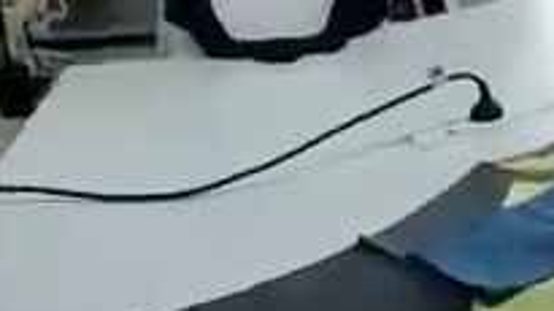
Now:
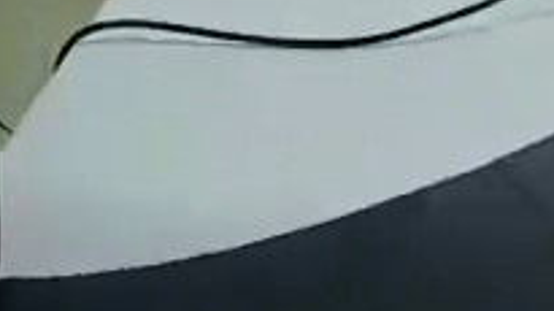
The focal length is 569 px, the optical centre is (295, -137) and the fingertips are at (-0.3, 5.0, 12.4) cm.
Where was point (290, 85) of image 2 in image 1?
[132, 230]
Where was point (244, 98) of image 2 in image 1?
[92, 240]
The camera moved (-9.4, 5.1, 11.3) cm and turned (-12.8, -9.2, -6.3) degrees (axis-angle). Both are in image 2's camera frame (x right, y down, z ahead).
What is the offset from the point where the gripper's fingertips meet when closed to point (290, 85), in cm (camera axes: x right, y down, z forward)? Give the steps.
Same point in image 1: (132, 230)
Lens distortion: too large to triangulate
Estimated depth ≈ 34.6 cm
Right of the camera ≈ -0.3 cm
Down from the camera ≈ 14.2 cm
From the fingertips = (right, down, depth) − fingertips = (-0.3, 14.2, 34.6) − (-0.3, 5.0, 12.4) = (0.0, 9.2, 22.2) cm
Between the fingers? no
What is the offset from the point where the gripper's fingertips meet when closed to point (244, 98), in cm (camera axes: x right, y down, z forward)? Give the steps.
Same point in image 1: (92, 240)
Lens distortion: too large to triangulate
Estimated depth ≈ 32.8 cm
Right of the camera ≈ -3.1 cm
Down from the camera ≈ 14.5 cm
From the fingertips = (right, down, depth) − fingertips = (-3.1, 14.5, 32.8) − (-0.3, 5.0, 12.4) = (-2.8, 9.5, 20.4) cm
Between the fingers? no
